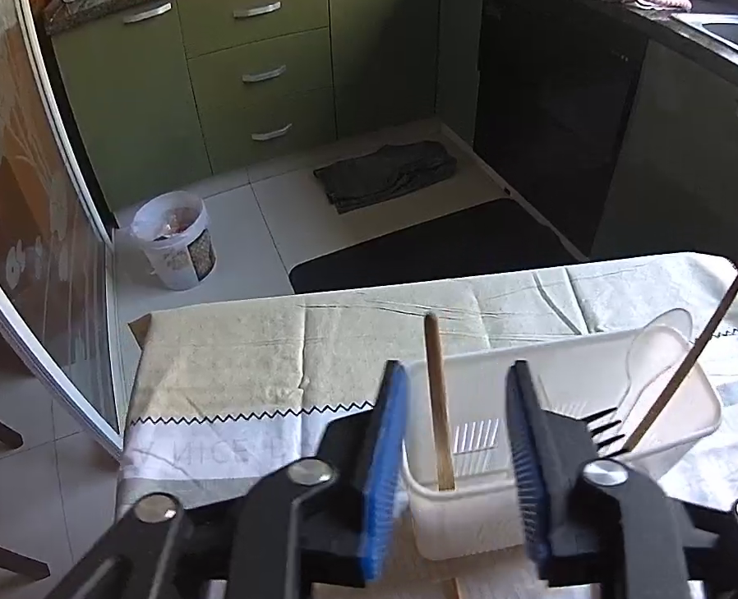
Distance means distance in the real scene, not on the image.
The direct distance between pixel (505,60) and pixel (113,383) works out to one hundred thirty-nine centimetres.
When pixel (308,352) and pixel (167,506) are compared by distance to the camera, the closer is pixel (167,506).
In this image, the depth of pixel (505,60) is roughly one hundred thirty-one centimetres.
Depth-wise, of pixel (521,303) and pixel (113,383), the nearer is pixel (521,303).
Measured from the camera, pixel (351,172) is one hundred seventy-six centimetres away.
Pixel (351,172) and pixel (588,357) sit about one hundred sixty-two centimetres from each other.
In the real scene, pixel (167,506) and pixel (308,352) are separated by thirty-four centimetres, point to point.
